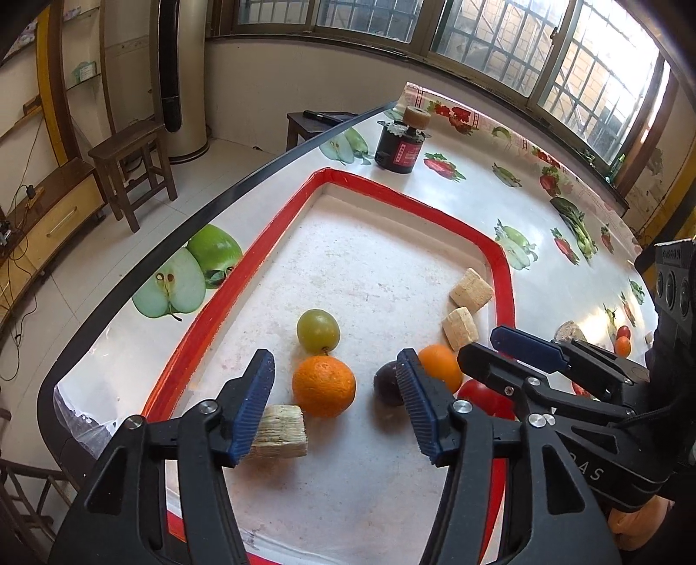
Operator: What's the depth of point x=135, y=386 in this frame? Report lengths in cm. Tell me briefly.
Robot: That's 12 cm.
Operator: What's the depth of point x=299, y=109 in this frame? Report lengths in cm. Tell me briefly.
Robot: That's 136 cm.
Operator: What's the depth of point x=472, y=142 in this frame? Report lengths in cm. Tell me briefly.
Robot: That's 49 cm.
